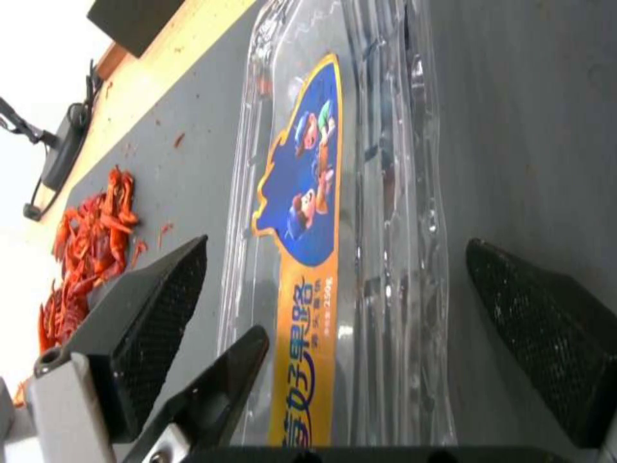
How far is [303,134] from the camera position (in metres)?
0.170

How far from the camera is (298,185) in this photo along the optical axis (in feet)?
0.527

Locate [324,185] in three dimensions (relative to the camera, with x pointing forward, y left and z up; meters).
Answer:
(0.147, -0.007, 0.017)

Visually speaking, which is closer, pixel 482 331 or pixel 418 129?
pixel 482 331

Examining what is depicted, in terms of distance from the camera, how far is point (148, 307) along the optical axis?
80 millimetres

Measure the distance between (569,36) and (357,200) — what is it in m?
0.094

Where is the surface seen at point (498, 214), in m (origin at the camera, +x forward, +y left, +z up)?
(0.118, -0.072, 0.005)

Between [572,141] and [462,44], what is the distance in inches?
2.41

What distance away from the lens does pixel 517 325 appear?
0.092 metres

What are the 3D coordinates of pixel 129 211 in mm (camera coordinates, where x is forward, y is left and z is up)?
(340, 198, 18)

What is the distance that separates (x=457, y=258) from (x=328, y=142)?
0.071 meters

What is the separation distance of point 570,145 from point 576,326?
0.063 metres

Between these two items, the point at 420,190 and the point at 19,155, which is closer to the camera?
the point at 420,190

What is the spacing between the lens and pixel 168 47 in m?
0.437

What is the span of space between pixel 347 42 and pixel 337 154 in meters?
0.053

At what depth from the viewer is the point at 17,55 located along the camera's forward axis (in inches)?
25.67

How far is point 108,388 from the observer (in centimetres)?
6.8

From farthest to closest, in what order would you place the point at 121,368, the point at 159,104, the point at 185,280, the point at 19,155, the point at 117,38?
the point at 19,155 → the point at 117,38 → the point at 159,104 → the point at 185,280 → the point at 121,368

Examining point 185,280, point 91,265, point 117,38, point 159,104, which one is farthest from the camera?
point 117,38

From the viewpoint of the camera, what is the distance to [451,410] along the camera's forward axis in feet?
0.364

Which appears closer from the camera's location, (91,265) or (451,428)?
(451,428)

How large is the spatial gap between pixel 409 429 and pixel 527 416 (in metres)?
0.037

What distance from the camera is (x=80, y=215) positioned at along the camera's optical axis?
1.199 ft
